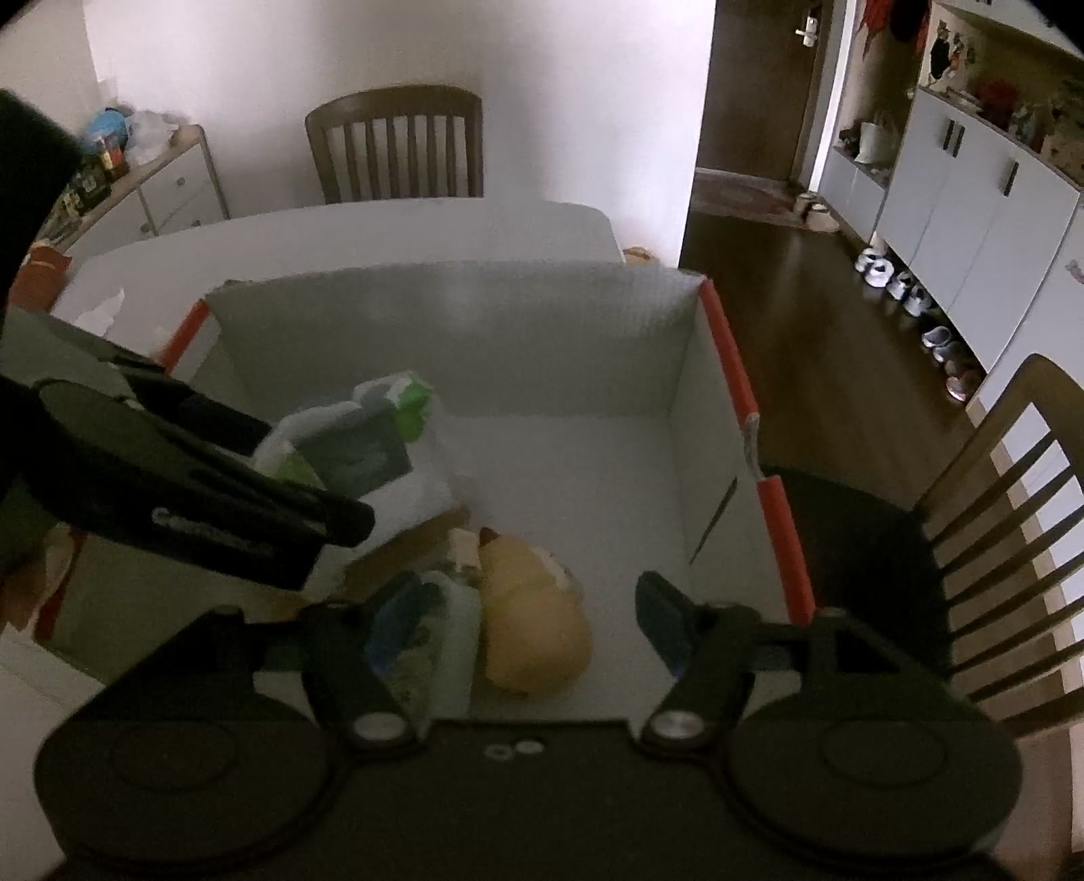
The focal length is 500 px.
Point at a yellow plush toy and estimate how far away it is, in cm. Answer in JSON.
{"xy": [536, 623], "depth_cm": 18.7}
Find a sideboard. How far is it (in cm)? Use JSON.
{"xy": [148, 183], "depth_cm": 77.6}
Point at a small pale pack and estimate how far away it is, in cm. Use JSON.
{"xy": [434, 637], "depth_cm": 18.5}
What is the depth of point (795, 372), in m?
1.464
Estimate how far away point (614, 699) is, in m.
0.211
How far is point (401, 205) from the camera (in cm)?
51.6
